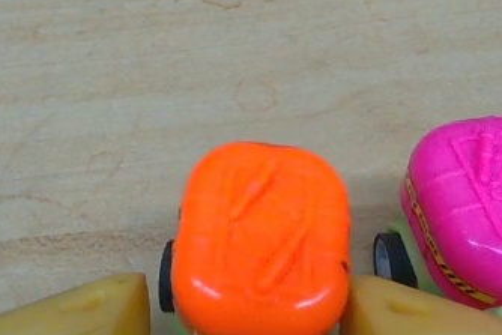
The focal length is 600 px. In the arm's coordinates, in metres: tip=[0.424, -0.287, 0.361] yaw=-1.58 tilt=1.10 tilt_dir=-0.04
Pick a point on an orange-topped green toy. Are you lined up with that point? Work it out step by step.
Orange-topped green toy: pixel (262, 241)
Where the gripper would land if it went straight down: (245, 302)
Gap right in the image ~ 0.002 m
Gap up in the image ~ 0.003 m
Image right, in the arm's axes = (cos(yaw), sin(yaw)) = (cos(-1.58), sin(-1.58)) = (-0.009, -1.000)
Image up, in the arm's axes = (-sin(yaw), cos(yaw)) = (1.000, -0.009)
Move = gap right * image right + gap up * image up = 0.002 * (-0.009, -1.000) + 0.003 * (1.000, -0.009) = (0.003, -0.002) m
Target = tip + move = (0.424, -0.287) + (0.003, -0.002) = (0.427, -0.289) m
Length of the move = sqrt(0.003**2 + (-0.002)**2) = 0.004 m
Lined up (within 0.02 m)? 0.004 < 0.02, so yes
